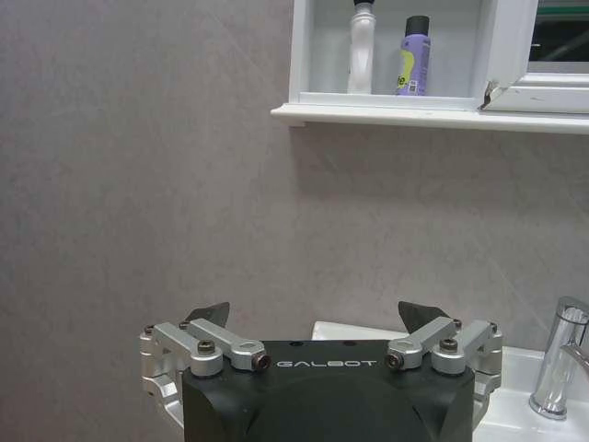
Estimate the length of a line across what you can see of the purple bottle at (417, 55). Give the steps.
True size ~ 4.2 cm
Edges: (401, 54), (429, 57)
Size in the image = sqrt((429 - 401)**2 + (57 - 54)**2) = 28 px
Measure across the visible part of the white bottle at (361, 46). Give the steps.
True size ~ 3.4 cm
Edges: (350, 46), (372, 47)
Size in the image = sqrt((372 - 350)**2 + (47 - 46)**2) = 22 px
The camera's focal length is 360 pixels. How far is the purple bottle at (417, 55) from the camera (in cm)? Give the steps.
Distance from the camera = focal length * true size / size in the image = 360 * 4.2 / 28 = 54.0 cm
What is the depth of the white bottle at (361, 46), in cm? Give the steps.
Distance from the camera = focal length * true size / size in the image = 360 * 3.4 / 22 = 55.6 cm
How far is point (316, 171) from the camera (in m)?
0.653
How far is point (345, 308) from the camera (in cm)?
68.4
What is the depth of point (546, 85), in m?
0.468
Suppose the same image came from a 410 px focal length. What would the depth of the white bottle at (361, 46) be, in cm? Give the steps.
Distance from the camera = focal length * true size / size in the image = 410 * 3.4 / 22 = 63.4 cm
